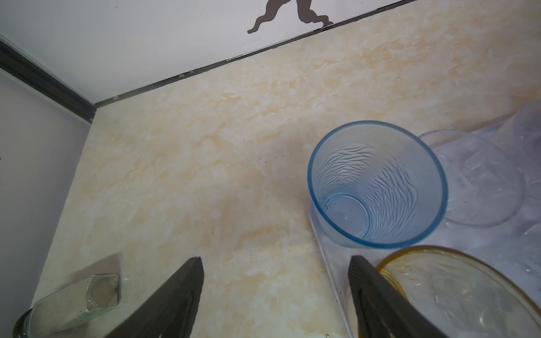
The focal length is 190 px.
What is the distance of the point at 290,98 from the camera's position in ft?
1.157

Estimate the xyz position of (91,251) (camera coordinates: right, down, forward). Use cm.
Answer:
(-29.6, 13.7, 30.5)

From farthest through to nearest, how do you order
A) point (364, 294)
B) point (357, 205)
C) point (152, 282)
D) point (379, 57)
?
1. point (379, 57)
2. point (152, 282)
3. point (357, 205)
4. point (364, 294)

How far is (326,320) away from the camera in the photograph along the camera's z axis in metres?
0.209

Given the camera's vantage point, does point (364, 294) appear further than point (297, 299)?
No

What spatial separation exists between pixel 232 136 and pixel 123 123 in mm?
277

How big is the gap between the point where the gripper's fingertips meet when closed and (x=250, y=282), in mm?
175

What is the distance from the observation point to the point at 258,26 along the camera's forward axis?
1.400 feet

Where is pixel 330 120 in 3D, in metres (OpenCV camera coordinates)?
(0.094, -0.064, 0.316)

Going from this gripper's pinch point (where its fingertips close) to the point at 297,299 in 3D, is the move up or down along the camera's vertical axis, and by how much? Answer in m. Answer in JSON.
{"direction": "down", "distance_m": 0.102}

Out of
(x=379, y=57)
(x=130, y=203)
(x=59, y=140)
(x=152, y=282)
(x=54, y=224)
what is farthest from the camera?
(x=59, y=140)

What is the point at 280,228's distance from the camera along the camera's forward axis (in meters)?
0.260

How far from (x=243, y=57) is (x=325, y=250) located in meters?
0.429

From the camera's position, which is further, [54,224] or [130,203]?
[54,224]

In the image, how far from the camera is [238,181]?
303 mm

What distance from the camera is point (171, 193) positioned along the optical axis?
31.9 centimetres

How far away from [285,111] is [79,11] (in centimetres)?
42.5

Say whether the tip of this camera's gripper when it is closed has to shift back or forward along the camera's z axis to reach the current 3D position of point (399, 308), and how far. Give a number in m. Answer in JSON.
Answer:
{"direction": "back", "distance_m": 0.032}

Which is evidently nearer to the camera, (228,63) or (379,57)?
(379,57)

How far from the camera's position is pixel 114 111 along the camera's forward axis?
0.448 m

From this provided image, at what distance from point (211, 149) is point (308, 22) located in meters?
0.354

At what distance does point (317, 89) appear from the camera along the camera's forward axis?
34.9cm

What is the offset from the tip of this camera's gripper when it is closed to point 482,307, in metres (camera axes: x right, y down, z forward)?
(0.105, 0.018, 0.001)

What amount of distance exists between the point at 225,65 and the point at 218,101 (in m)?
0.102

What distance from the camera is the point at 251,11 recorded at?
0.404 metres

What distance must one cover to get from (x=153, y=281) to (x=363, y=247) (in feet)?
0.951

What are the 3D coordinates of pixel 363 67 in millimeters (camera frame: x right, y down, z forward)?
(166, -162, 349)
